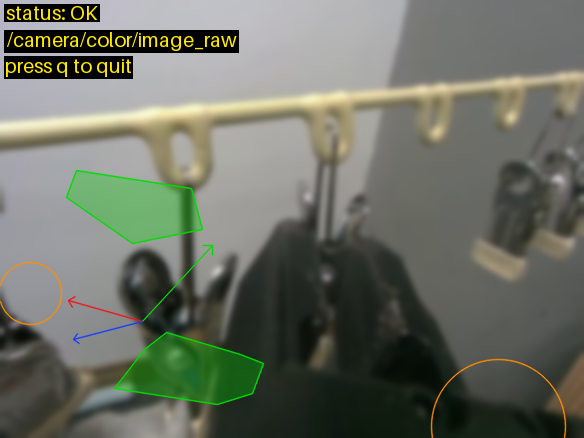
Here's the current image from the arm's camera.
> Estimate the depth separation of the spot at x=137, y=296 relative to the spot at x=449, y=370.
1.6in
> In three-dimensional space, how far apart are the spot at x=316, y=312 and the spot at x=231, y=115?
2.4in
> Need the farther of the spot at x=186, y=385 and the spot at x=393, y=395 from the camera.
the spot at x=186, y=385
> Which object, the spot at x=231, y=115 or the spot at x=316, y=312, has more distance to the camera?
the spot at x=231, y=115
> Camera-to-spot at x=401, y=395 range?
1.9in
